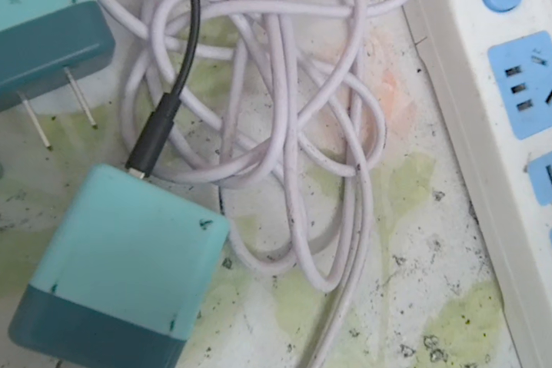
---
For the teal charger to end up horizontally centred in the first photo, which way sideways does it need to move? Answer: Right
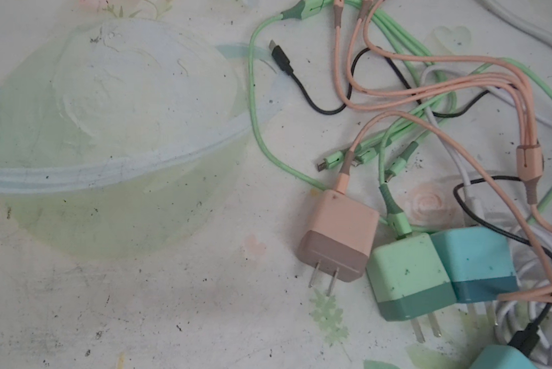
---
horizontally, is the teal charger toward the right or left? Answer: Right
